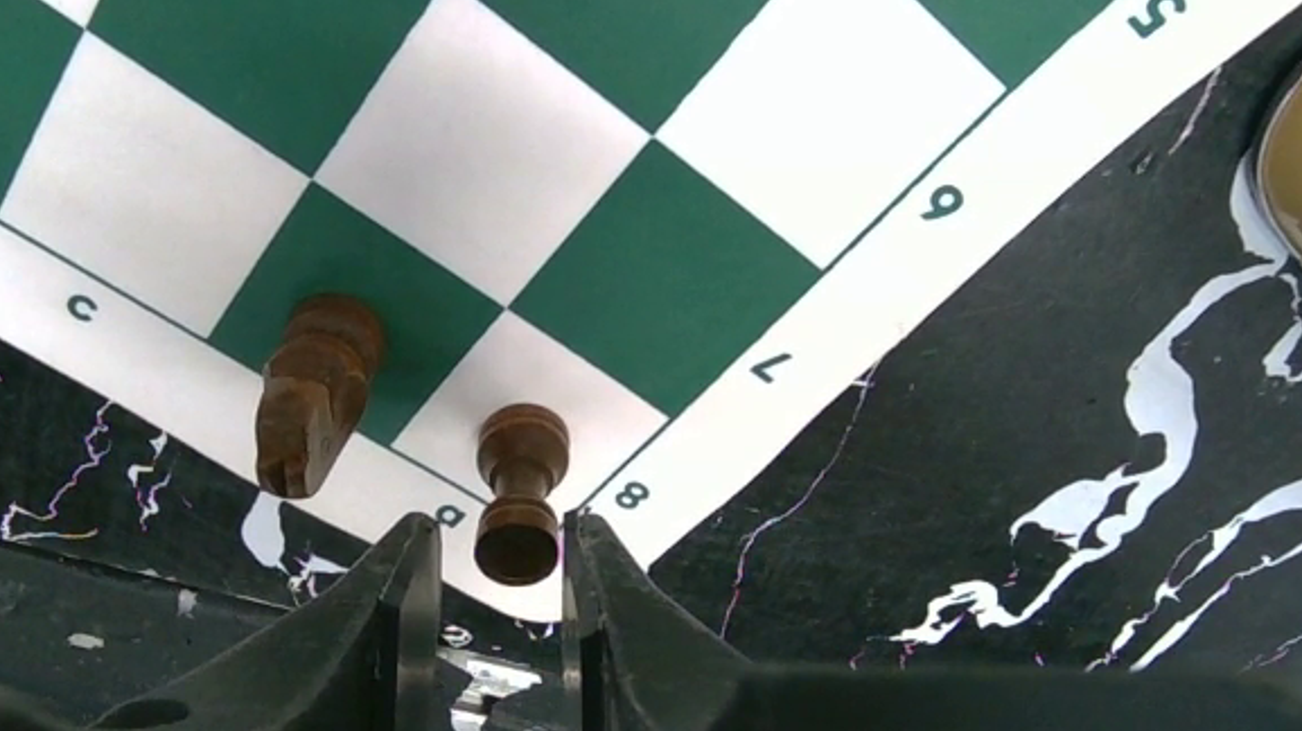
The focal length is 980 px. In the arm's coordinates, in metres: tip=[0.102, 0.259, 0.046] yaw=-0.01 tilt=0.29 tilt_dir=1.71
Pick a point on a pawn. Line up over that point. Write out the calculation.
Pawn: pixel (522, 434)
Spot straight below the gripper: (500, 500)
Error right in the image ≈ 0.003 m
Error up in the image ≈ 0.002 m
Image right, in the arm's axes = (cos(yaw), sin(yaw)) = (cos(-0.01), sin(-0.01)) = (1.000, -0.010)
Image up, in the arm's axes = (-sin(yaw), cos(yaw)) = (0.010, 1.000)
Move = error right × image right + error up × image up = 0.003 × (1.000, -0.010) + 0.002 × (0.010, 1.000) = (0.003, 0.002) m
Goal = tip + move = (0.102, 0.259) + (0.003, 0.002) = (0.105, 0.261) m
Length of the move = √(0.003² + 0.002²) = 0.004 m
Lined up to begin with (within 0.02 m)? 0.004 < 0.02, so yes
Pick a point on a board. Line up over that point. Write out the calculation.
Board: pixel (635, 116)
Spot straight below the gripper: (500, 500)
Error right in the image ≈ 0.020 m
Error up in the image ≈ 0.055 m
Image right, in the arm's axes = (cos(yaw), sin(yaw)) = (cos(-0.01), sin(-0.01)) = (1.000, -0.010)
Image up, in the arm's axes = (-sin(yaw), cos(yaw)) = (0.010, 1.000)
Move = error right × image right + error up × image up = 0.020 × (1.000, -0.010) + 0.055 × (0.010, 1.000) = (0.021, 0.055) m
Goal = tip + move = (0.102, 0.259) + (0.021, 0.055) = (0.123, 0.314) m
Length of the move = √(0.021² + 0.055²) = 0.059 m
Lined up to begin with (within 0.02 m)? 0.059 ≥ 0.02, so no
